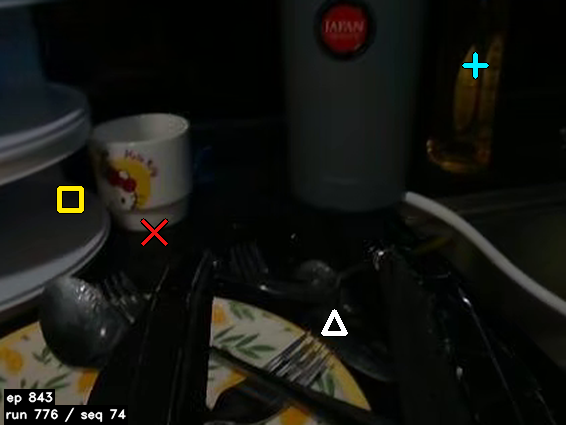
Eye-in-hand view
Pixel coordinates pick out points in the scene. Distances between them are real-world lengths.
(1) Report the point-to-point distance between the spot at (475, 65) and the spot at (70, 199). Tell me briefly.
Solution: 0.375 m or so.
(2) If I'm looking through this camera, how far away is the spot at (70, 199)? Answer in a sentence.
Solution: I'd estimate 0.438 m.
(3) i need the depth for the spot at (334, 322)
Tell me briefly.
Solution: 0.320 m.
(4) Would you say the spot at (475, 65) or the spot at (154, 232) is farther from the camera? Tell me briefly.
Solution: The spot at (475, 65), I'd say.
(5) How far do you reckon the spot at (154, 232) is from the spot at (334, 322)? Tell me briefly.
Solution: Looks like 0.181 m.
